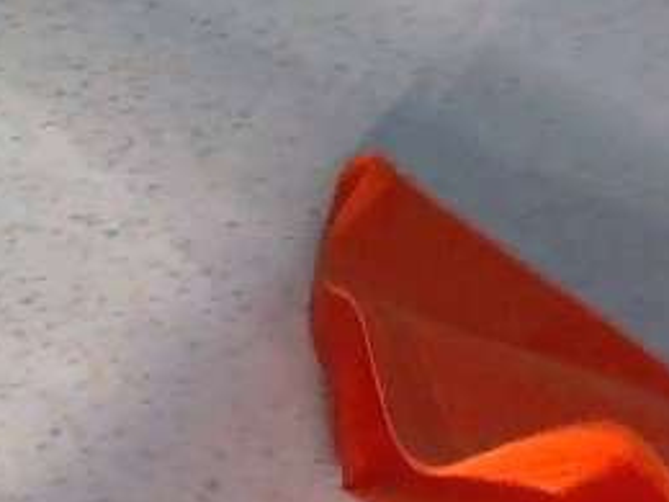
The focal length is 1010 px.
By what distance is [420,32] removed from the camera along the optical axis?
0.49m

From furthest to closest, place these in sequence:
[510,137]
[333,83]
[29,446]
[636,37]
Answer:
[636,37] → [510,137] → [333,83] → [29,446]

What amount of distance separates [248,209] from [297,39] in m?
0.09

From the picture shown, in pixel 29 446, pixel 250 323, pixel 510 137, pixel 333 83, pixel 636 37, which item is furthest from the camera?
pixel 636 37

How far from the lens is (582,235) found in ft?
1.69

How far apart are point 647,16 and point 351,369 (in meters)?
0.30

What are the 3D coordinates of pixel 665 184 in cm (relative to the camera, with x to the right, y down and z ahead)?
(18.6, -3.8, 55.5)

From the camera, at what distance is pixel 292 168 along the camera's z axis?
44.0 cm

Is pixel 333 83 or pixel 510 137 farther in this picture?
pixel 510 137

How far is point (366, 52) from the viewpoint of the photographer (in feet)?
1.55

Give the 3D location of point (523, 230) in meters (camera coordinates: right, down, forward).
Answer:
(0.095, -0.010, 0.496)

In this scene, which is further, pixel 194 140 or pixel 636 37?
pixel 636 37

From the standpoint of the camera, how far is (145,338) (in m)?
0.39

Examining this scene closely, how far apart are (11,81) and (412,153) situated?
181 mm

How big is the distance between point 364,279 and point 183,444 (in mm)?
102

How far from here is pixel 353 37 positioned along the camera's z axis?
471 millimetres

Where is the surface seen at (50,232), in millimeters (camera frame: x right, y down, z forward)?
(-106, -7, 383)

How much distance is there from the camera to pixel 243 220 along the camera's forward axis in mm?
423

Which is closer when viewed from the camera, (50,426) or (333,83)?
(50,426)

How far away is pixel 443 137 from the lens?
0.48 m

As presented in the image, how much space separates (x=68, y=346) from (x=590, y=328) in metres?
0.24

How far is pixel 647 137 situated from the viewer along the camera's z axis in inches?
21.86

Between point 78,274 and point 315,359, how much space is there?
4.09 inches
